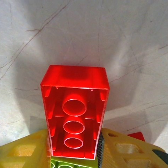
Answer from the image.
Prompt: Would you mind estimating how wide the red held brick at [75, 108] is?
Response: approximately 28 millimetres

